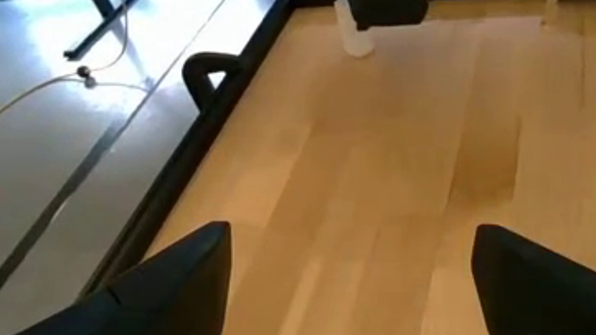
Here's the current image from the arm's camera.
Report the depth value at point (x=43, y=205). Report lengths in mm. 2001 mm
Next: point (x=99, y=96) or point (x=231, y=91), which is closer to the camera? Point (x=231, y=91)
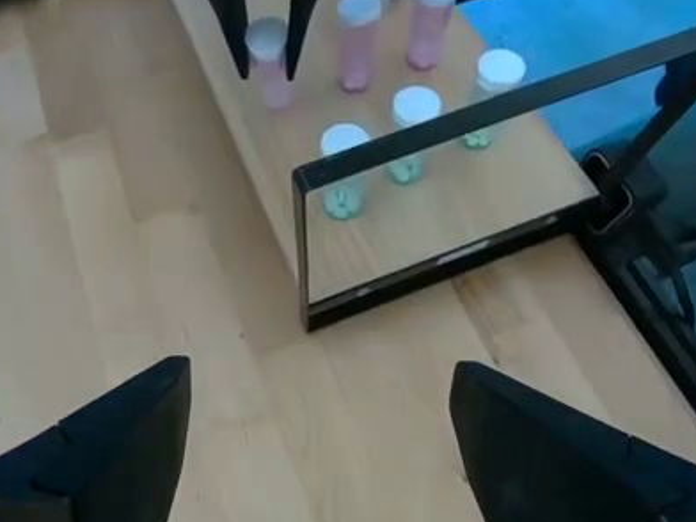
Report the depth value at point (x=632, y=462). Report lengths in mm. 68 mm
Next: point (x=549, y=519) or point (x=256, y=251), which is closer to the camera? Point (x=549, y=519)
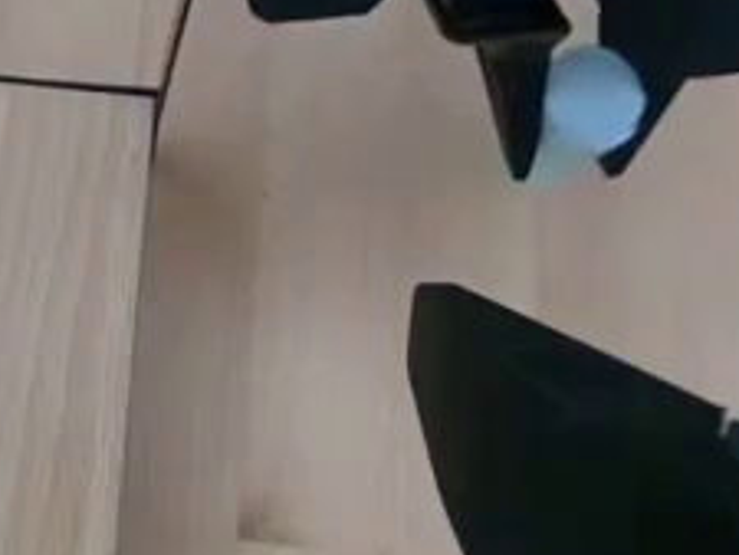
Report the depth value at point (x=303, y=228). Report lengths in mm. 369 mm
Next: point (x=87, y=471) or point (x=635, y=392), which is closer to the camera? Point (x=635, y=392)
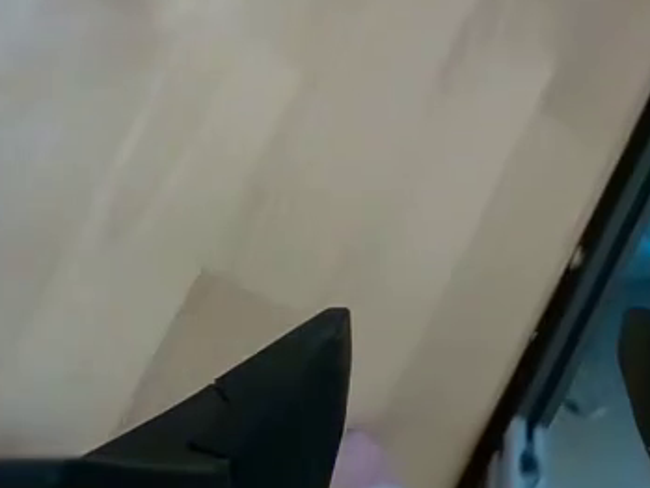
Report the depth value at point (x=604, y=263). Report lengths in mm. 271 mm
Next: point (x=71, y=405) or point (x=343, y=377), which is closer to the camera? Point (x=343, y=377)
